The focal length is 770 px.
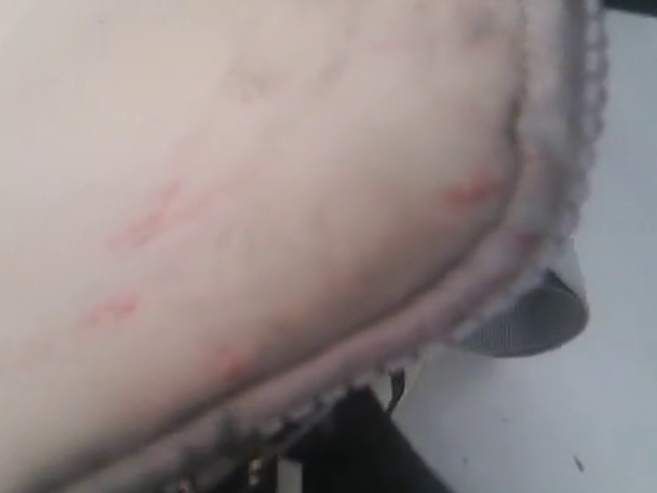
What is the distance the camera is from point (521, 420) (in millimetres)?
243

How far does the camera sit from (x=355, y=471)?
0.084 meters

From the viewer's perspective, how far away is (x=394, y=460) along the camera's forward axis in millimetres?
87

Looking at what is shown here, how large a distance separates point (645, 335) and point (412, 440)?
101 millimetres

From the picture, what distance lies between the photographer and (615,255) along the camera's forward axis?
293 mm

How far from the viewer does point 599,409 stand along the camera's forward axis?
0.255 metres

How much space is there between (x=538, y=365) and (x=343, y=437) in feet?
0.581

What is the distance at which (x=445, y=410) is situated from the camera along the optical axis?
23.7 cm

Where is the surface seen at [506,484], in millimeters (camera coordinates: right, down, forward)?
(51, 68, 232)

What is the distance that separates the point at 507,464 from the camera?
0.771 feet

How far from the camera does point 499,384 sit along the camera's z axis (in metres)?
0.247

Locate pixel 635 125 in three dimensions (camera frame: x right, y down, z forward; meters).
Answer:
(0.131, -0.052, 0.337)

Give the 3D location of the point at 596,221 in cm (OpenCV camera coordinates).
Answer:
(10.1, -1.0, 30.0)

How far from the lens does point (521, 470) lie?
0.235 m
